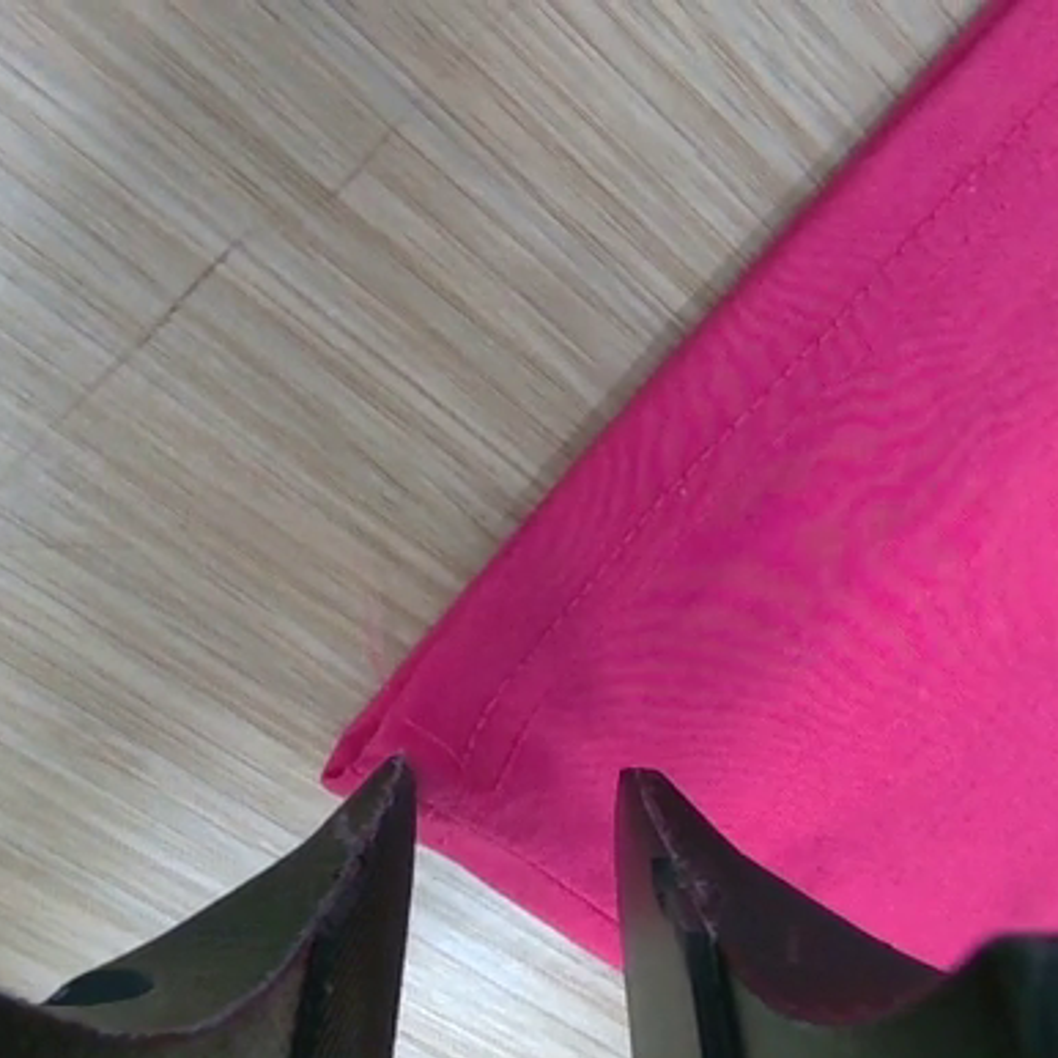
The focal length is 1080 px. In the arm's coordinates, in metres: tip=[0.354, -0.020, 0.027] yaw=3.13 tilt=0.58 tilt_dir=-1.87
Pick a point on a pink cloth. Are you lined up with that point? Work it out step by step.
Pink cloth: at (990, 563)
Where the gripper would land: (503, 753)
Gap right in the image: about 0.077 m
Gap up in the image: about 0.027 m
Image right, in the arm's axes = (cos(yaw), sin(yaw)) = (cos(3.13), sin(3.13)) = (-1.000, 0.012)
Image up, in the arm's axes = (-sin(yaw), cos(yaw)) = (-0.012, -1.000)
Move = gap right * image right + gap up * image up = 0.077 * (-1.000, 0.012) + 0.027 * (-0.012, -1.000) = (-0.077, -0.026) m
Goal = tip + move = (0.354, -0.020) + (-0.077, -0.026) = (0.277, -0.046) m
Length of the move = sqrt((-0.077)^2 + (-0.026)^2) = 0.081 m
Lined up (within 0.02 m)? 0.081 >= 0.02, so no
